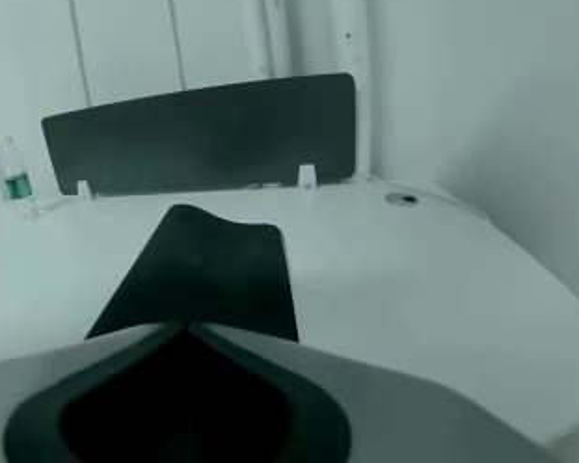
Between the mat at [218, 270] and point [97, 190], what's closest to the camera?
mat at [218, 270]
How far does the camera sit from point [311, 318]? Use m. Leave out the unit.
0.327
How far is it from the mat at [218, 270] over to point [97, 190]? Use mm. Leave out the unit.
508
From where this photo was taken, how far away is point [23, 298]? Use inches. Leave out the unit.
11.5
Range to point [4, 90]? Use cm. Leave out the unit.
52.3
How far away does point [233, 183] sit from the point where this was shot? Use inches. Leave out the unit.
26.1
